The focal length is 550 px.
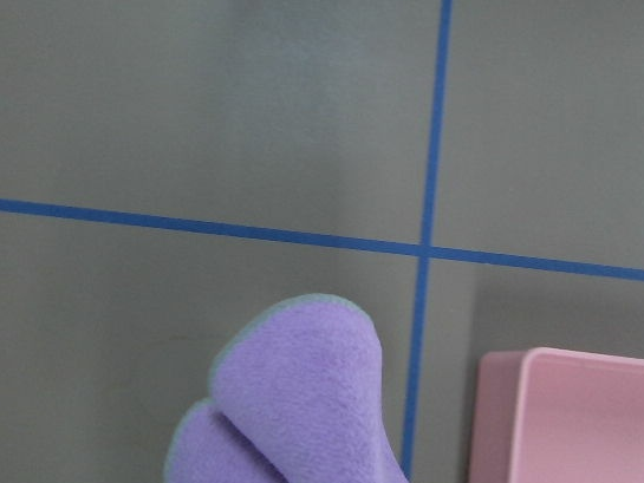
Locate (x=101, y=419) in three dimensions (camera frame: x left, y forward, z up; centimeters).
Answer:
(17.6, 43.4, -14.2)

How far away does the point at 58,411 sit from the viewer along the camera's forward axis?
0.433m

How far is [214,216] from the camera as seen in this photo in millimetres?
461

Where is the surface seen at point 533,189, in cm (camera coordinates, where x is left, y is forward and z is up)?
(-18.9, 48.9, 4.7)

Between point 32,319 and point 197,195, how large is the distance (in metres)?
0.165

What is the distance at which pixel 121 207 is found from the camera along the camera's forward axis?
45.6cm

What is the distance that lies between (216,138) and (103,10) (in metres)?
0.152

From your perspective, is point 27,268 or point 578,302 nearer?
point 27,268

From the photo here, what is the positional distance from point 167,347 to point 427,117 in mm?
299

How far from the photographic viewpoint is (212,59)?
1.570ft

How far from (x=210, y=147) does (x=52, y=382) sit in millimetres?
230

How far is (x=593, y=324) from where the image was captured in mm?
479

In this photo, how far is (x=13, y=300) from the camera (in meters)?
0.440

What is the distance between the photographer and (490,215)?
1.582ft

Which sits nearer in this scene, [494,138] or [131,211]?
[131,211]

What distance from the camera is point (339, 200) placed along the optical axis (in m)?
0.472

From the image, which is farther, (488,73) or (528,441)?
(488,73)

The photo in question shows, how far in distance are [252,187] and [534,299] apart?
264 millimetres

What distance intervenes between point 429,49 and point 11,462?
1.615 ft

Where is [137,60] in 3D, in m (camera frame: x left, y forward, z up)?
(0.159, 0.473, 0.156)

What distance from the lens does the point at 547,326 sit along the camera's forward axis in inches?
18.69
